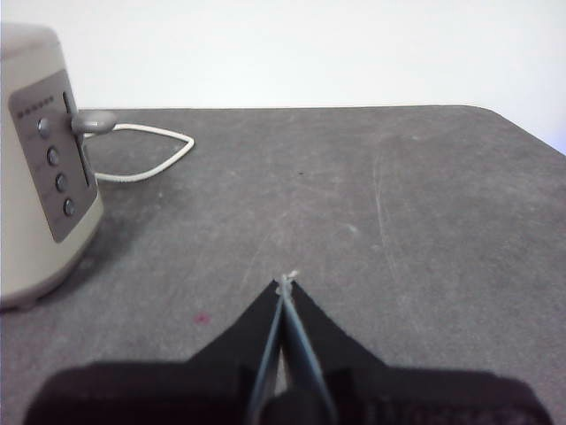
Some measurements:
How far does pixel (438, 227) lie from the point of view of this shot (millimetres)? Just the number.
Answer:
399
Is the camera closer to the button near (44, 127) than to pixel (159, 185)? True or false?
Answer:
true
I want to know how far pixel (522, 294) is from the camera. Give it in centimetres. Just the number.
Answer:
31.9
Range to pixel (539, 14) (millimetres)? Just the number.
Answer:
657
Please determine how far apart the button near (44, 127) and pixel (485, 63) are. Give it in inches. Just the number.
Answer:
27.2
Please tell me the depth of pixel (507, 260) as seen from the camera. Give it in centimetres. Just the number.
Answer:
35.6
